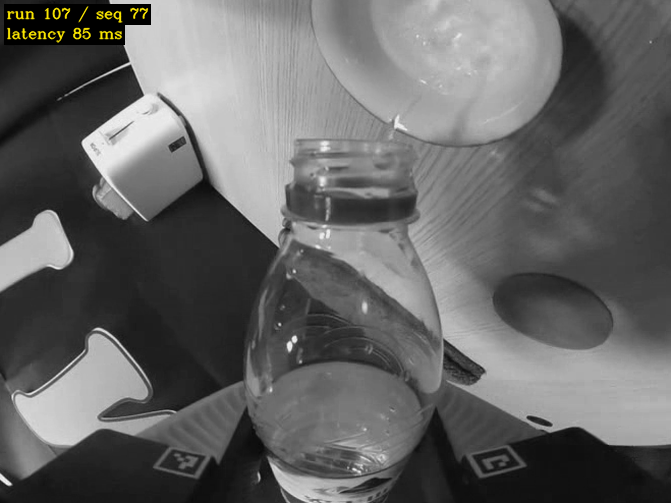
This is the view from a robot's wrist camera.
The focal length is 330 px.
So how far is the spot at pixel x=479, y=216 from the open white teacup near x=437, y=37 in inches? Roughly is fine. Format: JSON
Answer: {"value_in": 6}
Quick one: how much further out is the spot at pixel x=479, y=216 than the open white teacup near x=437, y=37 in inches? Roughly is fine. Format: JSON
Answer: {"value_in": 5}
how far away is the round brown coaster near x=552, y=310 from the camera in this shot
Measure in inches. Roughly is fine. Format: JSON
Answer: {"value_in": 9}
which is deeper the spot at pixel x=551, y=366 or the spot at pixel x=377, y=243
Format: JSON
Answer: {"value": "spot at pixel x=551, y=366"}
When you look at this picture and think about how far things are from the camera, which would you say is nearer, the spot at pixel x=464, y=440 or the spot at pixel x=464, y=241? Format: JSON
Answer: {"value": "spot at pixel x=464, y=440"}
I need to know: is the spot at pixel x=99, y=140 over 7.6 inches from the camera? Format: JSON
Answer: {"value": true}
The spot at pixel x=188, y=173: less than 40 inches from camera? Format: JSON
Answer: {"value": true}
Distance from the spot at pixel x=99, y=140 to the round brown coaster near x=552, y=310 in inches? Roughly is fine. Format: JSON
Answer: {"value_in": 24}
